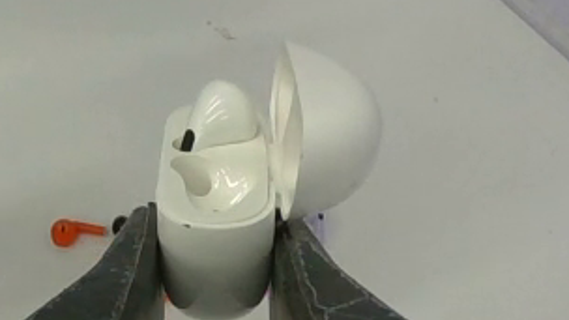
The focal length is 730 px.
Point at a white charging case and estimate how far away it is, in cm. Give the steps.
Position in the image: (223, 191)
Endpoints: (163, 268), (337, 65)
Apparent size = sqrt((337 - 163)**2 + (268 - 65)**2) = 267 px
Real size ~ 4.6 cm
Distance = focal length * real size / apparent size = 730 * 4.6 / 267 = 12.6 cm
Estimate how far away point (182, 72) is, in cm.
54.5
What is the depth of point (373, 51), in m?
0.59
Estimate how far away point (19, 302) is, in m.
0.41
